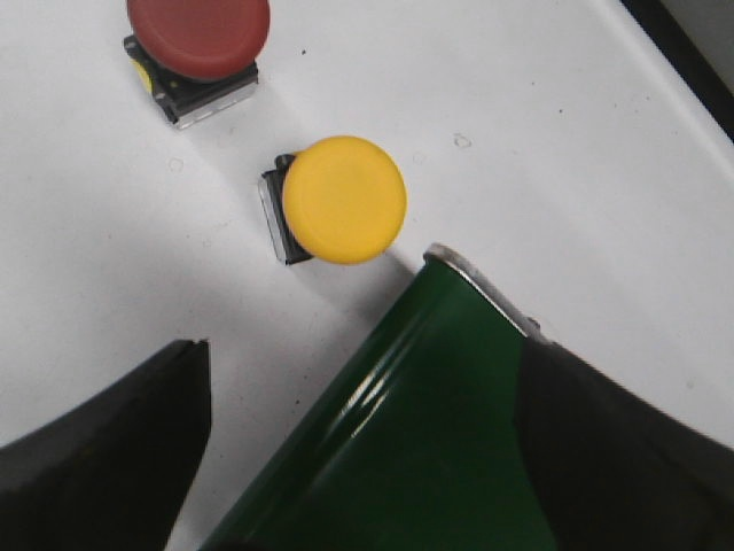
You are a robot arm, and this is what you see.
Depth reading at pixel [53, 138]?
Estimated at 21.1 cm.

Can you tell how far pixel [359, 338] is from the camera?
24.8 cm, roughly.

Please give distance of pixel [70, 336] from pixel [166, 445].
roughly 14.0 cm

distance from pixel [252, 206] to pixel [53, 138]?
~7.7 cm

By what amount is pixel [70, 336] deeper than pixel [296, 506]?
4.3 cm.

Can you tell how far pixel [336, 153] is from the camera?
Close to 16.8 cm.

Tell me the distance between pixel [296, 506] and pixel [336, 153].
Estimated: 10.6 cm.

Need depth of pixel [166, 445] from the camera.
Pixel [166, 445] sits about 9.6 cm away.

